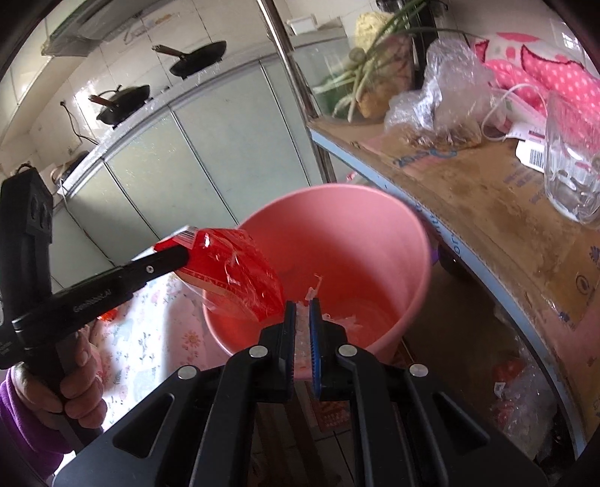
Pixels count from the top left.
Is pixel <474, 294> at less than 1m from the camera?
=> Yes.
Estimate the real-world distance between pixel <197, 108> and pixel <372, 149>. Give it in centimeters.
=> 80cm.
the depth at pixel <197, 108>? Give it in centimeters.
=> 73cm.
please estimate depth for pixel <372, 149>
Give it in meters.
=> 0.27m.
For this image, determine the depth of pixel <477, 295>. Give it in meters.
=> 0.43m.
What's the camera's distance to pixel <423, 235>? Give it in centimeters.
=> 18cm.
